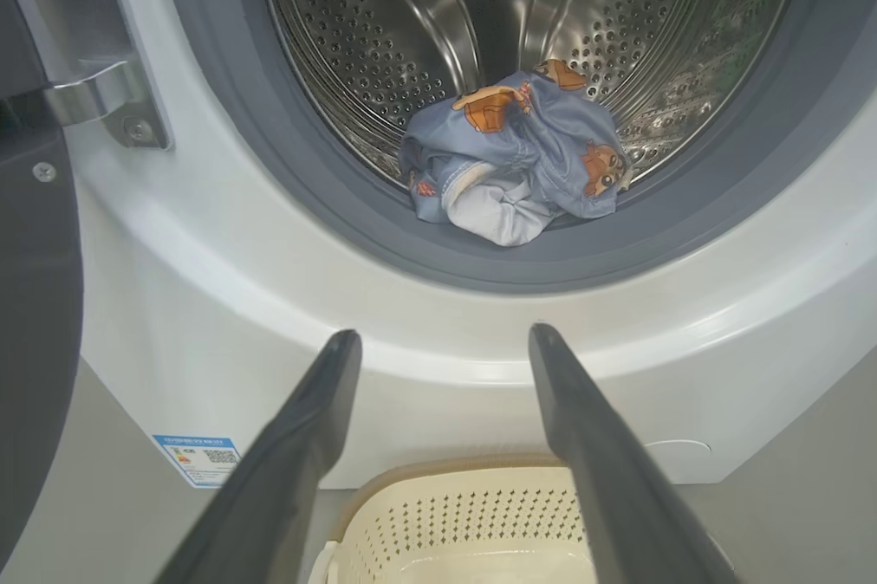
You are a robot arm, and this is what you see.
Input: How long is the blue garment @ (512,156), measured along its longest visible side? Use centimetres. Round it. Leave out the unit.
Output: 15
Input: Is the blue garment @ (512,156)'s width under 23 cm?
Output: Yes.
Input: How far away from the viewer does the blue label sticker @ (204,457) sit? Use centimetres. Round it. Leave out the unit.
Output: 38
